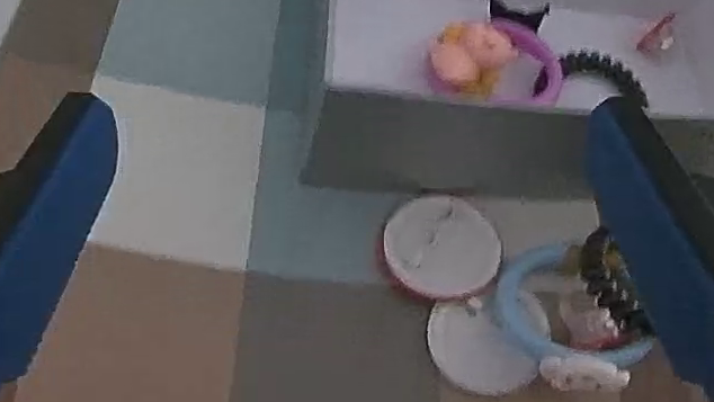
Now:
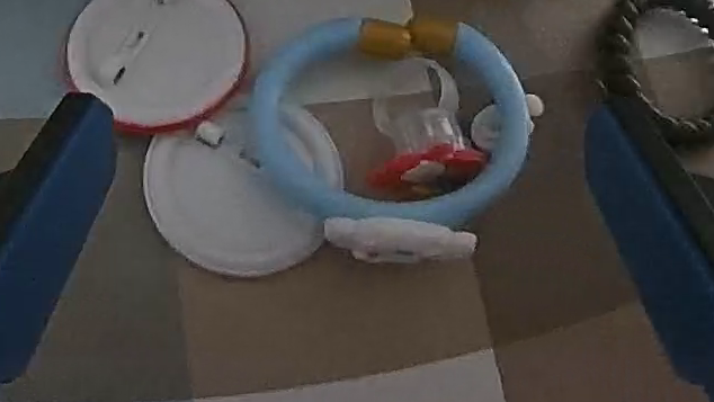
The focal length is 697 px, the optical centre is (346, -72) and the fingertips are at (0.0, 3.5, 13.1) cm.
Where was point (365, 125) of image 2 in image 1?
[564, 308]
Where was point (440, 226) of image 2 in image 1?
[611, 365]
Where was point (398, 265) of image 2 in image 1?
[578, 392]
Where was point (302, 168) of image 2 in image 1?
[528, 328]
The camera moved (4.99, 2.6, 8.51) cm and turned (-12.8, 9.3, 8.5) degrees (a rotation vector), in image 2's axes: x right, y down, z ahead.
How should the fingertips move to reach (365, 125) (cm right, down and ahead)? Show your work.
Same point in image 1: (564, 308)
Lens distortion: too large to triangulate
Estimated depth ~ 15.4 cm
Right of the camera = (x - centre x) * depth / focal length = (365 - 346) * 15.4 / 697 = 0.4 cm
Down from the camera = (y - centre y) * depth / focal length = (125 - (-72)) * 15.4 / 697 = 4.4 cm
From the fingertips = (right, down, depth) - fingertips = (0.4, 4.4, 15.4) - (0.0, 3.5, 13.1) = (0.4, 0.9, 2.3) cm
Between the fingers? no
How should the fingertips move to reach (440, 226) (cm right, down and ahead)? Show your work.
Same point in image 1: (611, 365)
Lens distortion: too large to triangulate
Estimated depth ~ 12.0 cm
Right of the camera ~ 1.8 cm
Down from the camera ~ 5.5 cm
From the fingertips = (right, down, depth) - fingertips = (1.8, 5.5, 12.0) - (0.0, 3.5, 13.1) = (1.8, 2.0, -1.1) cm
Between the fingers? maybe
